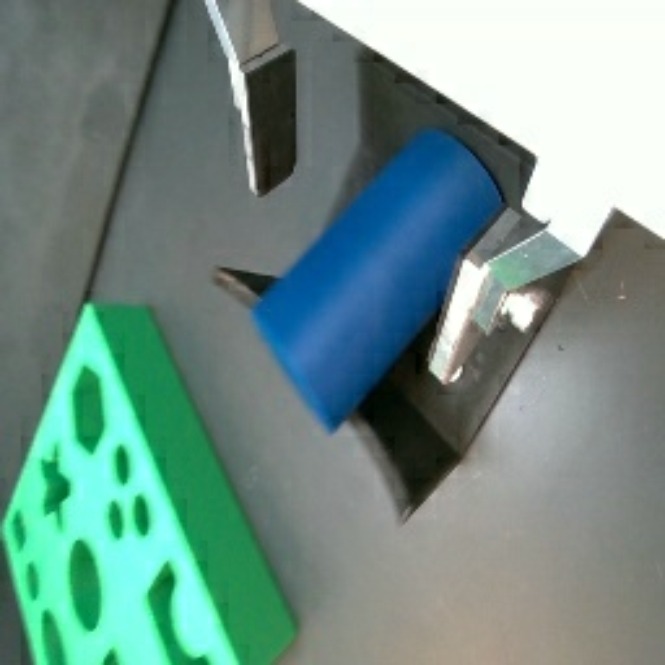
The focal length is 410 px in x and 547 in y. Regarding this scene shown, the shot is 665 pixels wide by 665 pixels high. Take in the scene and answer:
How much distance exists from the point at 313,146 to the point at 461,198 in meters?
0.120

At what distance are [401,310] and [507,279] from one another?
52 mm

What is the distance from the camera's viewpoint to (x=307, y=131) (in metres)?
0.256

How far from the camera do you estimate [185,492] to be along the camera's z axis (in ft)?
0.873

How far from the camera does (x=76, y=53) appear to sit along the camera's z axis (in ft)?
1.050

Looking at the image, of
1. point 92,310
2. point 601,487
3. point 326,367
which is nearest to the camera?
point 326,367

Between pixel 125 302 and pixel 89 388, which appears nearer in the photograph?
pixel 89 388

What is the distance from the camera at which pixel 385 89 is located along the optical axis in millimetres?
193

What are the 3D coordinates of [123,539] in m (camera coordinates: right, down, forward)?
(-0.140, 0.106, 0.280)

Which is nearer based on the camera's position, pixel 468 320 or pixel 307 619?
pixel 468 320

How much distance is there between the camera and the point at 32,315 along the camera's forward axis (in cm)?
38.7

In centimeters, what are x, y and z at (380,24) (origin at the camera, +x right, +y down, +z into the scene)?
(1.1, -4.6, 7.9)

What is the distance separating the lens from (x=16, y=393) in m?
0.412

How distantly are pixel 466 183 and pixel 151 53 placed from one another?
0.942 feet

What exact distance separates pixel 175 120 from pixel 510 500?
0.311m

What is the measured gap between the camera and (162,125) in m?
0.334

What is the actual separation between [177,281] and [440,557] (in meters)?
0.242

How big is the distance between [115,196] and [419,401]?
0.313m

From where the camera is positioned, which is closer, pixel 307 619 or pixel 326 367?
pixel 326 367

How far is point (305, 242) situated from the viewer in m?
0.257

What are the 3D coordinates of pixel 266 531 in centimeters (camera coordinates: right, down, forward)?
(-4.0, 10.0, 27.5)

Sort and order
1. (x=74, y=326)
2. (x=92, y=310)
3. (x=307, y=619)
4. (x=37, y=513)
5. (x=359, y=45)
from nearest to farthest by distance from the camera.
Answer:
(x=359, y=45), (x=307, y=619), (x=92, y=310), (x=37, y=513), (x=74, y=326)

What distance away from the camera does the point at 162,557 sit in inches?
10.12
